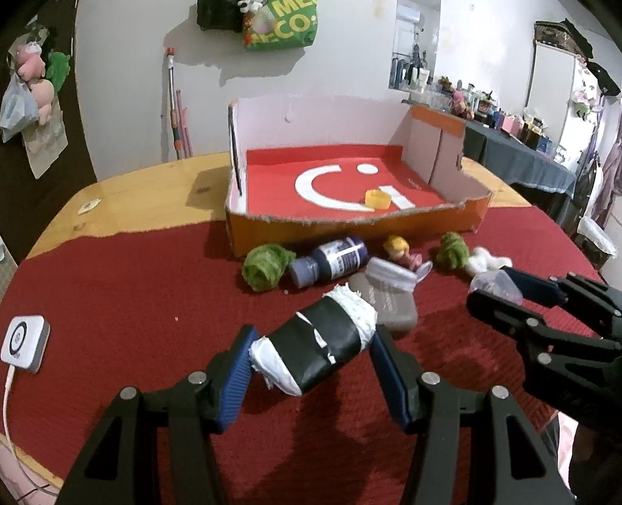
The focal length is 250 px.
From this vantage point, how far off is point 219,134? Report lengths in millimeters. 1161 millimeters
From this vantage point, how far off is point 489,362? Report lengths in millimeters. 134 millimeters
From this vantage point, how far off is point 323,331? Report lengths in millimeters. 104 millimeters
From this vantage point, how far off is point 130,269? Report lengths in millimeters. 197 millimeters
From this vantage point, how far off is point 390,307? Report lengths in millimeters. 154 millimeters
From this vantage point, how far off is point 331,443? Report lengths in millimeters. 105 millimeters
